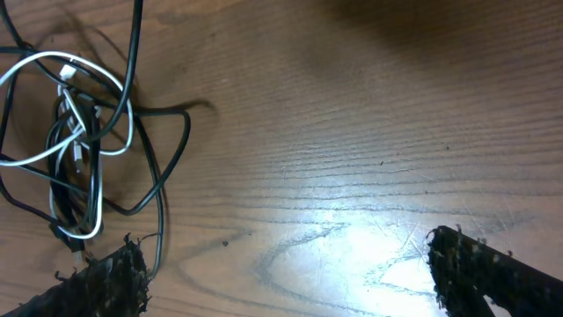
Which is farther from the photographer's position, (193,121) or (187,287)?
(187,287)

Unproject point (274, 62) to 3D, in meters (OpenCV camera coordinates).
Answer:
(-0.003, -0.070, 0.210)

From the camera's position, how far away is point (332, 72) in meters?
0.199

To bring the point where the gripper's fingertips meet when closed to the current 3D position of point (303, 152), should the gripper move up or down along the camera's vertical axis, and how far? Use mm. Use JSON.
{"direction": "up", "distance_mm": 38}

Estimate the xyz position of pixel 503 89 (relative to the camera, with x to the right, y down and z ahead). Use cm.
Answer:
(13.4, -4.0, 16.8)

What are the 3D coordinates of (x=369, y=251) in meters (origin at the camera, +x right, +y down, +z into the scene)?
(0.069, 0.072, 0.217)

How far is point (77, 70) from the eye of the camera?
267 mm

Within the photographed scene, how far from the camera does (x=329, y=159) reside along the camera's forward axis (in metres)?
0.212

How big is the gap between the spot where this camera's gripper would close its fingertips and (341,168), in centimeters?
12.8

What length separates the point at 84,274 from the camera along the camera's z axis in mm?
73

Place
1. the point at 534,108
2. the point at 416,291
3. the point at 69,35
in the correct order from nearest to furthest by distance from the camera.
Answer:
the point at 534,108 → the point at 416,291 → the point at 69,35

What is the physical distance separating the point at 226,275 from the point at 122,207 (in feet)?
0.425

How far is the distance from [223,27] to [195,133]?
3.48 inches

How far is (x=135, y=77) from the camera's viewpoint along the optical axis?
25.4 centimetres

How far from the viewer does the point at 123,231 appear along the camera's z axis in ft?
0.988

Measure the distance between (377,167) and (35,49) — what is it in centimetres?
34.9

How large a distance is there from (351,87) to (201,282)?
22.7 cm

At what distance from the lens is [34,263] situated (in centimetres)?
36.9

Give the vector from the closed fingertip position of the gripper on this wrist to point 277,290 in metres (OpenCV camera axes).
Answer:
(-0.001, 0.083, 0.157)

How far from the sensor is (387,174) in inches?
7.90

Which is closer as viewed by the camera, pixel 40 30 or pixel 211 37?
pixel 211 37

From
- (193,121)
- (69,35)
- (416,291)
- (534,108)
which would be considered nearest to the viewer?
(534,108)

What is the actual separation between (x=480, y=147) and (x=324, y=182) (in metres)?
0.104

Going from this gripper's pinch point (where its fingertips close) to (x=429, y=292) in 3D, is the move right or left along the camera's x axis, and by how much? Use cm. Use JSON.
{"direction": "right", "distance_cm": 4.6}

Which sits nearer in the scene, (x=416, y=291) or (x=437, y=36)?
(x=437, y=36)

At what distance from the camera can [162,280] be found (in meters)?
0.297

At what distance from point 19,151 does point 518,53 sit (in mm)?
475
